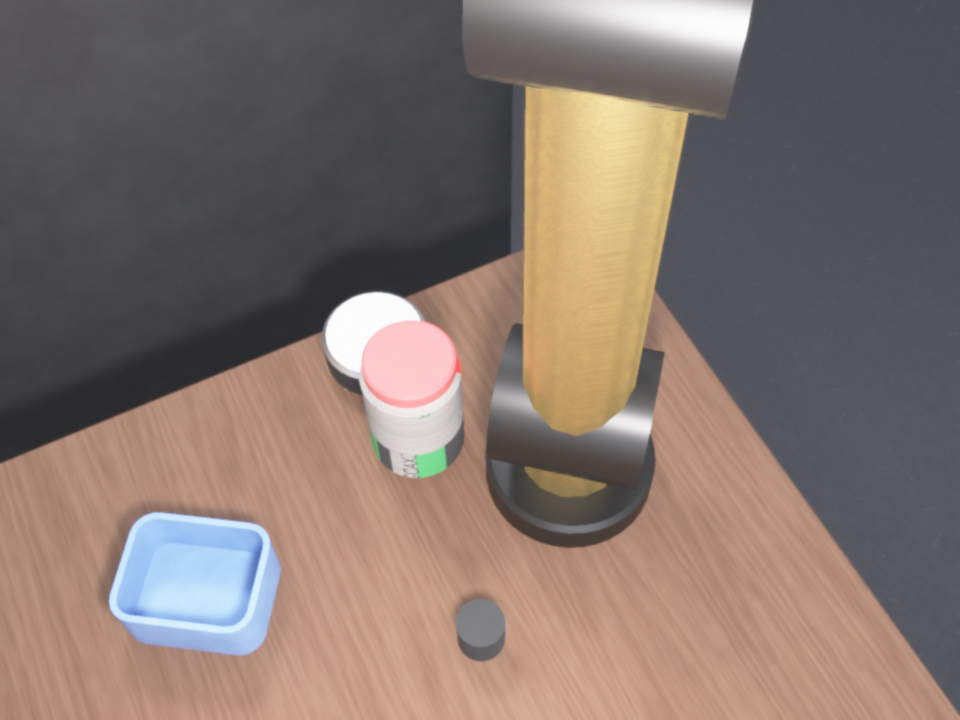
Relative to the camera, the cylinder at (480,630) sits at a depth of 78.8 centimetres.
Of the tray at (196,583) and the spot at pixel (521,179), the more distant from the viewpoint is the spot at pixel (521,179).
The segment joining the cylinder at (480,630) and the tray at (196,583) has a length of 21.7 centimetres.
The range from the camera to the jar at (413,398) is 78.6 centimetres.
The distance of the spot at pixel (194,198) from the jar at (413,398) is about 38.6 centimetres.
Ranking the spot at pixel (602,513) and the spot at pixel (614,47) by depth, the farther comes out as the spot at pixel (602,513).
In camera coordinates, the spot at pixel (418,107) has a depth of 109.4 centimetres.
